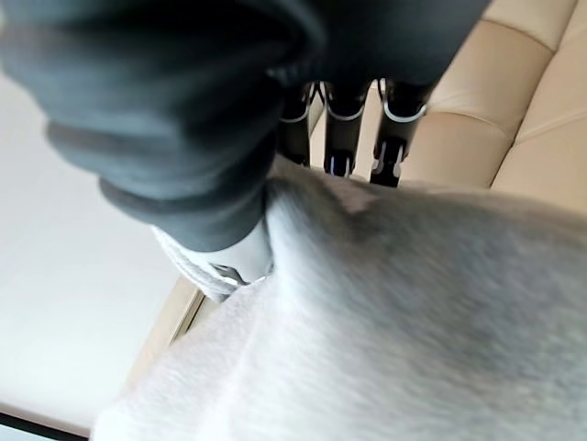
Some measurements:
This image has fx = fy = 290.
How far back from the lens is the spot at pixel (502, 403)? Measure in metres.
The depth is 0.083 m.

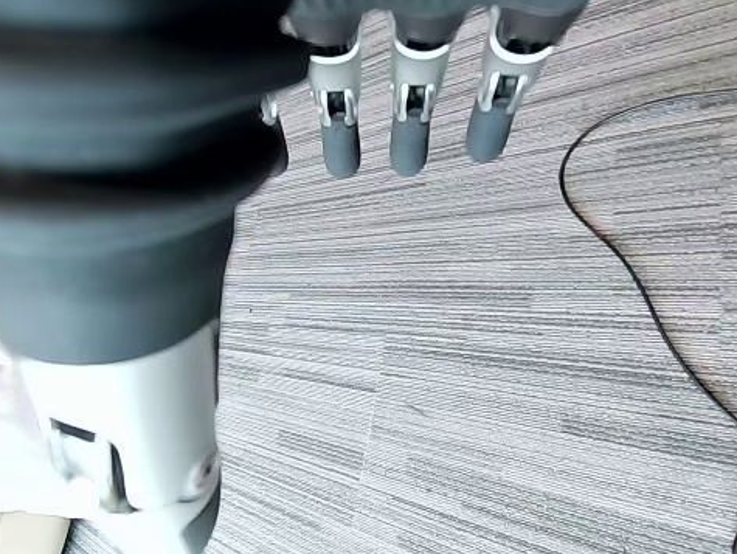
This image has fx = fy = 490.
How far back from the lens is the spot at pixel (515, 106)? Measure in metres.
The depth is 0.159 m.

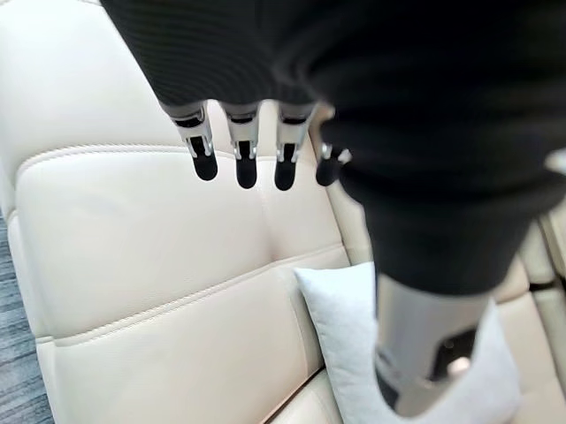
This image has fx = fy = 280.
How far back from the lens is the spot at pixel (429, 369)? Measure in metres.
The depth is 0.060 m.

